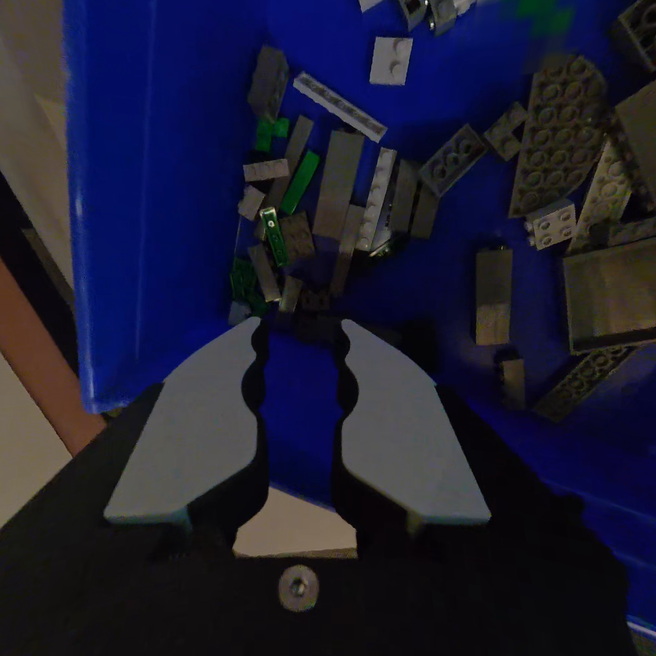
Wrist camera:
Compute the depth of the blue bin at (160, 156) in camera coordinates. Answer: 132 mm
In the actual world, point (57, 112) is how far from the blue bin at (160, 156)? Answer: 134 mm
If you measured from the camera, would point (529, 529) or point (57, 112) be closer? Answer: point (529, 529)
